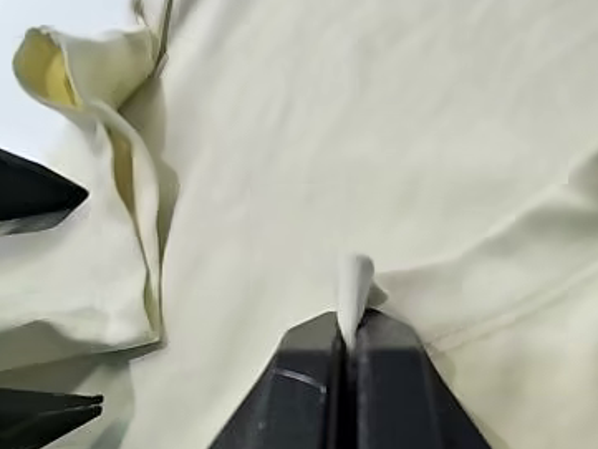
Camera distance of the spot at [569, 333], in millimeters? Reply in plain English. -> The estimated depth of the spot at [569, 333] from the camera is 90 millimeters.
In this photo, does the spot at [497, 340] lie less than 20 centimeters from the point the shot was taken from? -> Yes
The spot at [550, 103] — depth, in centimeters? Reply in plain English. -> Relative to the camera, the spot at [550, 103] sits at a depth of 14.8 centimeters.
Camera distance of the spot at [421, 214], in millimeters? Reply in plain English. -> The camera is separated from the spot at [421, 214] by 142 millimeters.
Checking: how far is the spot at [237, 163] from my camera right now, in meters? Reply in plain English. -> The distance between the lens and the spot at [237, 163] is 0.187 meters.
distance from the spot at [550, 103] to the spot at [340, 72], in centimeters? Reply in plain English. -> Going straight from the spot at [550, 103] to the spot at [340, 72] covers 7.7 centimeters.
